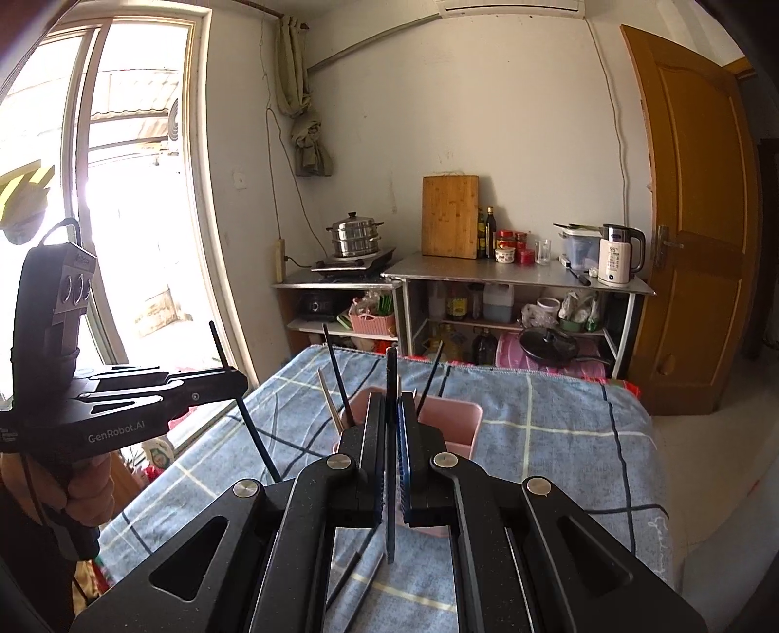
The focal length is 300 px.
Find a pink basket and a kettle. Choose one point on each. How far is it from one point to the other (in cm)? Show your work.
Pink basket: at (363, 324), depth ≈ 145.3 cm
Kettle: at (615, 271), depth ≈ 90.8 cm
Difference in the image plane ≈ 102.3 cm
Depth difference = 145.3 - 90.8 = 54.5 cm
Distance = sqrt(difference in the image plane^2 + depth difference^2) = sqrt(102.3^2 + 54.5^2) = 115.9 cm
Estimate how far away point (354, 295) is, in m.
1.60
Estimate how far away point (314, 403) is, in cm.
56.0
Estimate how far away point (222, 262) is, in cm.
126.3
